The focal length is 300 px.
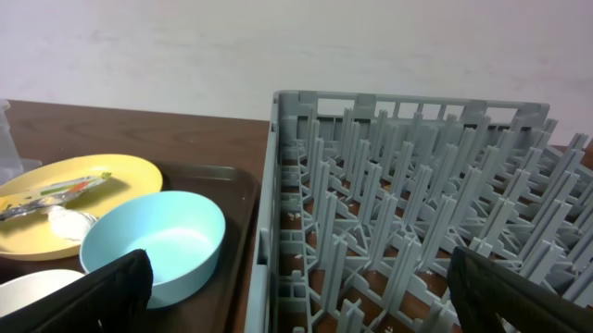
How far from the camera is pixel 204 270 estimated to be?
250 millimetres

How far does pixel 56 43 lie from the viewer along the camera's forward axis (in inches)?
22.09

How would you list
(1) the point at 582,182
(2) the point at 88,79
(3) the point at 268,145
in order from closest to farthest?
(3) the point at 268,145 < (1) the point at 582,182 < (2) the point at 88,79

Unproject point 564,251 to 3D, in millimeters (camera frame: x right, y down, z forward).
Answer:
(296, 94, 326)

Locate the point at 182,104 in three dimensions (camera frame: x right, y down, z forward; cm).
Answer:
(-22.4, -12.3, 60.1)

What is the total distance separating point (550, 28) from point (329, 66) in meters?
0.38

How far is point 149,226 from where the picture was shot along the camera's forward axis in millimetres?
304

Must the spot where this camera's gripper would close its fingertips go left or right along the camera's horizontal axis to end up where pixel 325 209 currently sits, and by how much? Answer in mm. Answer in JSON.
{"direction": "right", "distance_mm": 28}

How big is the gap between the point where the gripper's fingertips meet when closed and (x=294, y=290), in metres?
0.19

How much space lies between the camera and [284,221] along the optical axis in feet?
1.15

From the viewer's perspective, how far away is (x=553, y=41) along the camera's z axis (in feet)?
1.69

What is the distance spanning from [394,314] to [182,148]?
39.2 cm

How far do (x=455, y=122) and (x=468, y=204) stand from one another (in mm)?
216

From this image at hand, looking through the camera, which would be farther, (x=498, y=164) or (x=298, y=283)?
(x=498, y=164)

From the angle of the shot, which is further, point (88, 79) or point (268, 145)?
point (88, 79)

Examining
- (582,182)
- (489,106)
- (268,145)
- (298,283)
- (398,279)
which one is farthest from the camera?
(489,106)

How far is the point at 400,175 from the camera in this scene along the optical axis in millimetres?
387

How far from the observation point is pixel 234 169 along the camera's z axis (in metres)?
0.43

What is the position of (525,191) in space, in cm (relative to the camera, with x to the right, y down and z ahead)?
(32.8, 3.8, 42.1)

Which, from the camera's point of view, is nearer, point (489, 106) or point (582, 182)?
point (582, 182)

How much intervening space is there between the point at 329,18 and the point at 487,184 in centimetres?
35.9

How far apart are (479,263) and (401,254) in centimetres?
14.8

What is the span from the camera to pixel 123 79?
0.59 meters

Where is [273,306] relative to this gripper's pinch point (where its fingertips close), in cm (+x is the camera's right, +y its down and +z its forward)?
(-1.6, 7.9, 14.5)

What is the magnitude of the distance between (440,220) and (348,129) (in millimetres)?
230

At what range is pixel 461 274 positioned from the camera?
8.8 centimetres

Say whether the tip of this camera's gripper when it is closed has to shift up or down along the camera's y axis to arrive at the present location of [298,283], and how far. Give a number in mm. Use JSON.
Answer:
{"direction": "down", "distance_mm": 71}
